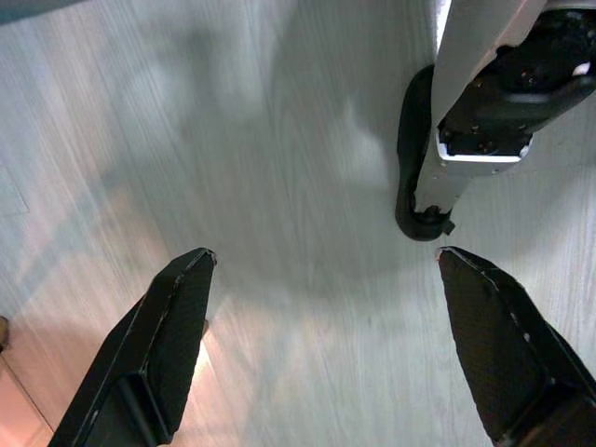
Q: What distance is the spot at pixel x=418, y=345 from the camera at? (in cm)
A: approx. 55.9 centimetres
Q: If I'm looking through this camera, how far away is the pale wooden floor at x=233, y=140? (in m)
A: approx. 0.459 metres
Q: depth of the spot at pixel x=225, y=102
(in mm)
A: approx. 442 millimetres
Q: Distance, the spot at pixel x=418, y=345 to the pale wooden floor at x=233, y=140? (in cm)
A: approx. 39.2 centimetres
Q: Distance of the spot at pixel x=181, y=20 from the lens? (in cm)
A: approx. 41.4 centimetres
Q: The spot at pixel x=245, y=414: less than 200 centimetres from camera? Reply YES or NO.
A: YES
